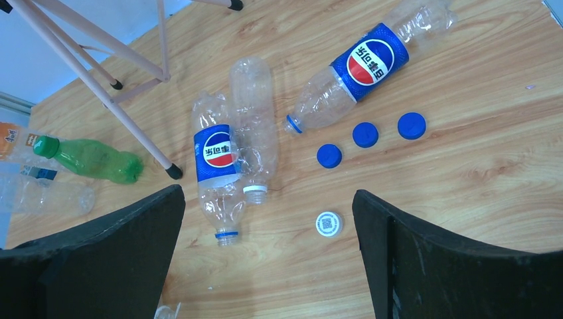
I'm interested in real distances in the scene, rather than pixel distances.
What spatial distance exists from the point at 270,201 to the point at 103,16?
0.584 m

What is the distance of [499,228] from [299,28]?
37.4 centimetres

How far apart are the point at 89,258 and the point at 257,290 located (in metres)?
0.323

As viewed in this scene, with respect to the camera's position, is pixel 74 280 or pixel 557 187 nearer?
pixel 74 280

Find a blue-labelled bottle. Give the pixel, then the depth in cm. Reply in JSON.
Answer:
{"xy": [364, 62], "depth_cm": 32.5}

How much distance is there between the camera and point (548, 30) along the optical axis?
298 millimetres

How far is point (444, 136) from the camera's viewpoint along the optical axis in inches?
12.40

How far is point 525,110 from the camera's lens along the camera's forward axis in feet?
0.945

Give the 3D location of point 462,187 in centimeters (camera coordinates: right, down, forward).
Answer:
(19.2, 3.1, 29.5)

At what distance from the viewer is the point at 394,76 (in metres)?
0.360

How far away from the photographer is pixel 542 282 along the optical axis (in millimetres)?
45

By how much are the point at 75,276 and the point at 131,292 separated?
0.031 meters

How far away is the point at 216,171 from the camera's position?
1.278 feet

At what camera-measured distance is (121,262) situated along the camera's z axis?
0.298 ft

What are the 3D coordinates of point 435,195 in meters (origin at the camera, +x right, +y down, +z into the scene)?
(0.168, 0.040, 0.303)

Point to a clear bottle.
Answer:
[251,93]

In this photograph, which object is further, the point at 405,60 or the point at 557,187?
the point at 405,60

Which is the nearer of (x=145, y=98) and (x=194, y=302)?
(x=194, y=302)

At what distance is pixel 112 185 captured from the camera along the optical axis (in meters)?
0.562
